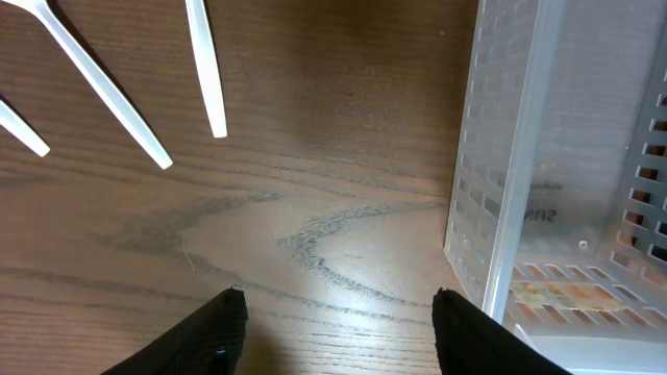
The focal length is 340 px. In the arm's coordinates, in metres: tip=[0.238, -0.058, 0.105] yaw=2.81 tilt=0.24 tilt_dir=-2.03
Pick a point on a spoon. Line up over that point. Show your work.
Spoon: pixel (115, 99)
Where the gripper would land: (329, 201)
Gap right in the image ≈ -0.124 m
Gap up in the image ≈ 0.061 m
Image right, in the arm's axes = (cos(yaw), sin(yaw)) = (cos(2.81), sin(2.81)) = (-0.946, 0.326)
Image up, in the arm's axes = (-sin(yaw), cos(yaw)) = (-0.326, -0.946)
Move = gap right · image right + gap up · image up = -0.124 · (-0.946, 0.326) + 0.061 · (-0.326, -0.946) = (0.097, -0.098) m
Target = tip + move = (0.238, -0.058) + (0.097, -0.098) = (0.335, -0.156) m
Length of the move = √(0.097² + (-0.098)²) = 0.138 m
Lined up to begin with (within 0.02 m)? 0.138 ≥ 0.02, so no
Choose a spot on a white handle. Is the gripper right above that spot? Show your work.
White handle: pixel (198, 20)
Where the gripper would land: (329, 201)
Gap right in the image ≈ -0.072 m
Gap up in the image ≈ 0.103 m
Image right, in the arm's axes = (cos(yaw), sin(yaw)) = (cos(2.81), sin(2.81)) = (-0.946, 0.326)
Image up, in the arm's axes = (-sin(yaw), cos(yaw)) = (-0.326, -0.946)
Move = gap right · image right + gap up · image up = -0.072 · (-0.946, 0.326) + 0.103 · (-0.326, -0.946) = (0.035, -0.121) m
Target = tip + move = (0.238, -0.058) + (0.035, -0.121) = (0.273, -0.179) m
Length of the move = √(0.035² + (-0.121)²) = 0.126 m
Lined up (within 0.02 m)? 0.126 ≥ 0.02, so no
